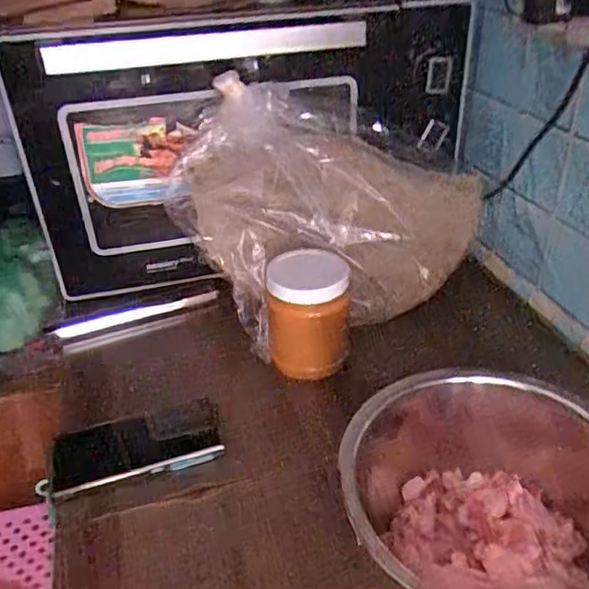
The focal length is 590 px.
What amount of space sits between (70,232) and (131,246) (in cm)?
8.0

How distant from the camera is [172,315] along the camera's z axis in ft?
2.584

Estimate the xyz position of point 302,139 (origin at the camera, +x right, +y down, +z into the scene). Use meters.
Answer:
(0.009, -0.173, 0.662)

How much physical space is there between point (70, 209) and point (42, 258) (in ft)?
0.315

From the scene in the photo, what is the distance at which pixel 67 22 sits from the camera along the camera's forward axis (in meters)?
0.682

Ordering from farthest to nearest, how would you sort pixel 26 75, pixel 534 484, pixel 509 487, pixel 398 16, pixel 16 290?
pixel 16 290 → pixel 398 16 → pixel 26 75 → pixel 534 484 → pixel 509 487

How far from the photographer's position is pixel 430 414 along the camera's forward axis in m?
0.538

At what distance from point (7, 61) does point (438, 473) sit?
23.70 inches

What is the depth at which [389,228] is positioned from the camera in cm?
70.2

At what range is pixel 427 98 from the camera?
2.496ft

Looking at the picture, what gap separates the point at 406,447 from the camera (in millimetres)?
544

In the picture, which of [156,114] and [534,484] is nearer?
[534,484]

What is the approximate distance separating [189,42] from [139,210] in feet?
0.730

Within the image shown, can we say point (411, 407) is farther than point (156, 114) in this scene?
No

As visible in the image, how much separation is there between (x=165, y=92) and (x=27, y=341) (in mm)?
431

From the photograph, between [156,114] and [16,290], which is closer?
[156,114]

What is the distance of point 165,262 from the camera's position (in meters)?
0.814

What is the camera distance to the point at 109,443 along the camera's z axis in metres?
0.886

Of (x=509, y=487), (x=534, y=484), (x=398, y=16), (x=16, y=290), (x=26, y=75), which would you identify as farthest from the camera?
(x=16, y=290)

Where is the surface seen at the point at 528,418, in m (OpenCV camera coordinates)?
(0.209, 0.111, 0.529)

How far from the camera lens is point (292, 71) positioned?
27.01 inches

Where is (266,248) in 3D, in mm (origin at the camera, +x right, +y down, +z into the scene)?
(-34, -55, 710)

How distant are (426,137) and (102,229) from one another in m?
0.446
